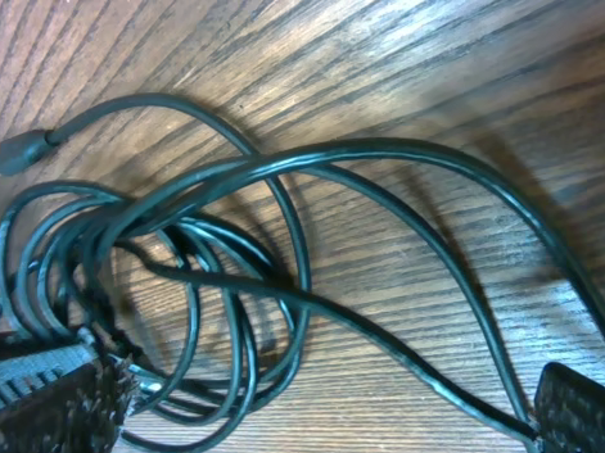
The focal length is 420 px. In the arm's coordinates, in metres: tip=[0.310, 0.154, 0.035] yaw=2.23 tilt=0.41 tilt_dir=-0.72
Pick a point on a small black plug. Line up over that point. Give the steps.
Small black plug: pixel (25, 148)
Going straight down, the gripper lands at: (393, 276)
Offset right in the image: about -0.160 m
Offset up in the image: about 0.023 m
Image right, in the arm's axes = (cos(yaw), sin(yaw)) = (cos(2.23), sin(2.23)) = (-0.612, 0.790)
Image up, in the arm's axes = (-sin(yaw), cos(yaw)) = (-0.790, -0.612)
Move = offset right * image right + offset up * image up = -0.160 * (-0.612, 0.790) + 0.023 * (-0.790, -0.612) = (0.080, -0.140) m
Goal = tip + move = (0.310, 0.154) + (0.080, -0.140) = (0.390, 0.014) m
Distance to move = sqrt(0.080^2 + (-0.140)^2) = 0.161 m
Already lined up (within 0.02 m)? 0.161 >= 0.02, so no
